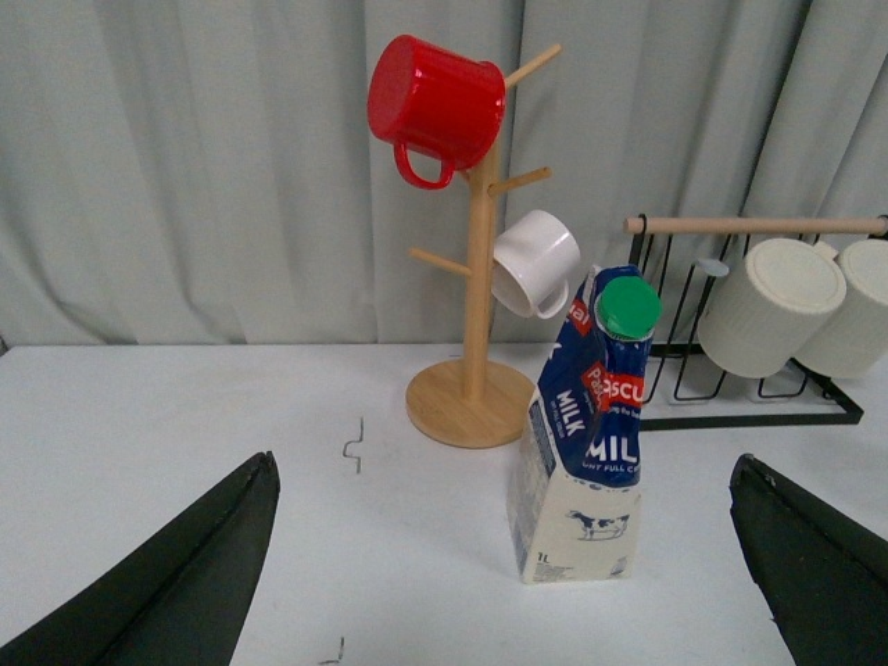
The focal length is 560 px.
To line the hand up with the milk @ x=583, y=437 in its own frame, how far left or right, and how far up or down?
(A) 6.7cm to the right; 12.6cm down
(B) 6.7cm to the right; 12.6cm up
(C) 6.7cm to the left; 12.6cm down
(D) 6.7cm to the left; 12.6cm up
(A) 6.7cm to the right; 12.6cm down
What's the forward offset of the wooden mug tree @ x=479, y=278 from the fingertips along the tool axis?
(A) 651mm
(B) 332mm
(B) 332mm
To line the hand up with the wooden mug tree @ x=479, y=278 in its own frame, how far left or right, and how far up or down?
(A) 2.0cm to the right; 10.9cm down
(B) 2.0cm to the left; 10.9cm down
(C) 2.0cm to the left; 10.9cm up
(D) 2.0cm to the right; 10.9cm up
(A) 2.0cm to the right; 10.9cm down
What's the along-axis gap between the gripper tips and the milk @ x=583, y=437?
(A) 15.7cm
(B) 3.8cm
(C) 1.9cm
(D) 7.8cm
(A) 15.7cm
